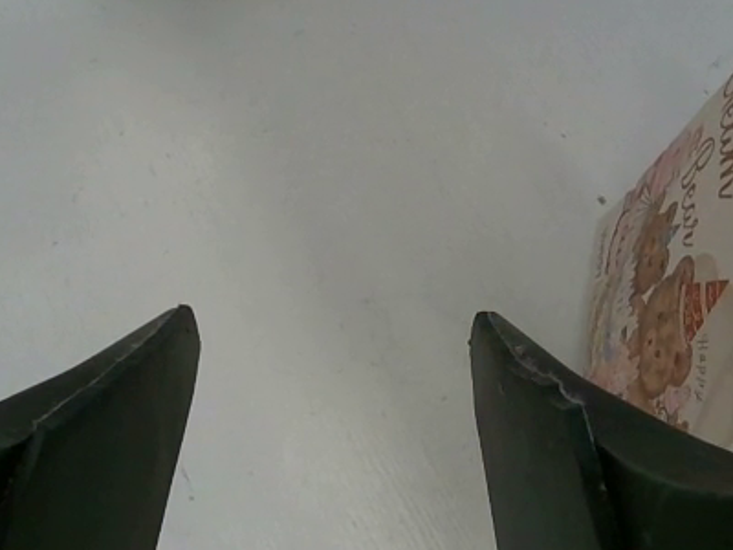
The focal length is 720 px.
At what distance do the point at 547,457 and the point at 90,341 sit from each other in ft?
1.301

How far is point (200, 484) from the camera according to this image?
41.5 centimetres

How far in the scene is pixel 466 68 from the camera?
53.5cm

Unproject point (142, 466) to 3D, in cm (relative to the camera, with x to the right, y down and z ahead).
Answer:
(-3.6, 3.1, 11.6)

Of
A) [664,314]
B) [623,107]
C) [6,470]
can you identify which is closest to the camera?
[6,470]

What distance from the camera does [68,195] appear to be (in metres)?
0.475

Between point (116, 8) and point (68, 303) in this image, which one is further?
point (116, 8)

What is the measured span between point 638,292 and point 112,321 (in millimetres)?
307

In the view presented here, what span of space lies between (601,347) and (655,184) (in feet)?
0.311

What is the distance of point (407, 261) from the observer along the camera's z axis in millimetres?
475

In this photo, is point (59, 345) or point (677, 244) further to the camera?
point (59, 345)

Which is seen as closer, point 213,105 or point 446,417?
point 446,417

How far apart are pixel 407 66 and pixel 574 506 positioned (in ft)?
1.592

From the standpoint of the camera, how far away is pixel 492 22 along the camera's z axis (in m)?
0.552

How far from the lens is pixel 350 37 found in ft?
1.764

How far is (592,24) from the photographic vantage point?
22.00 inches

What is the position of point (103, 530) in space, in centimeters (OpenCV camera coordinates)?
(-3.6, 3.5, 10.0)

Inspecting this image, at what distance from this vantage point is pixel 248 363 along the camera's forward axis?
1.451 ft

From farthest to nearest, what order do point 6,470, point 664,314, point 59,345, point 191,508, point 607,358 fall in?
point 59,345 → point 191,508 → point 607,358 → point 664,314 → point 6,470

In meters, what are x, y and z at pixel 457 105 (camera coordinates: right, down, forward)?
(0.066, -0.124, 0.522)

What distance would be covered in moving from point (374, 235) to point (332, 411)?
0.393 feet

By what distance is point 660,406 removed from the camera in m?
0.305
